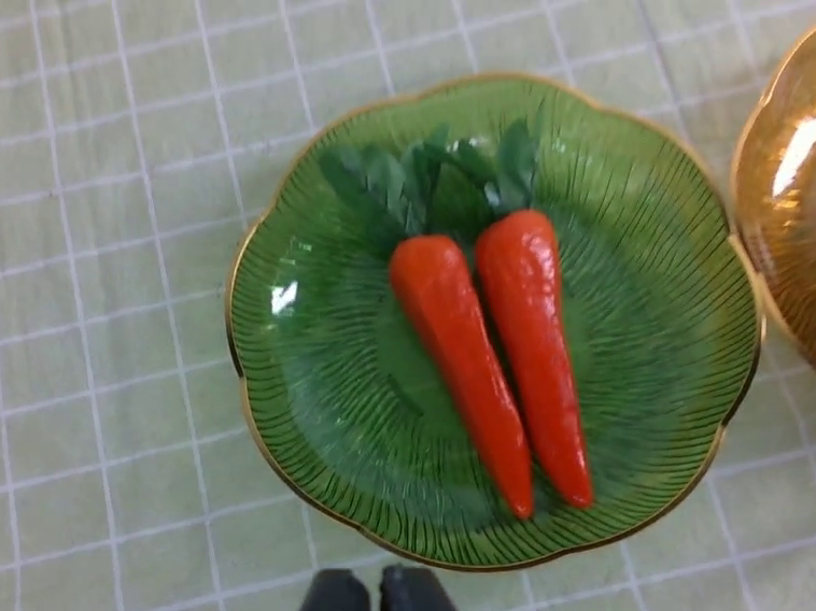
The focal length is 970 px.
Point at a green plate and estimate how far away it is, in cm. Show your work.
Pixel: (353, 421)
Edge pixels: (268, 209), (720, 438)
Size in the image = sqrt((720 - 268)**2 + (438 - 209)**2) = 507 px
True size ~ 23.8 cm
Distance = focal length * true size / size in the image = 970 * 23.8 / 507 = 45.5 cm
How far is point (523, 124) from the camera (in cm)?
47.6
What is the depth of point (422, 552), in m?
0.43
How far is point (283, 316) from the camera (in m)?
0.49
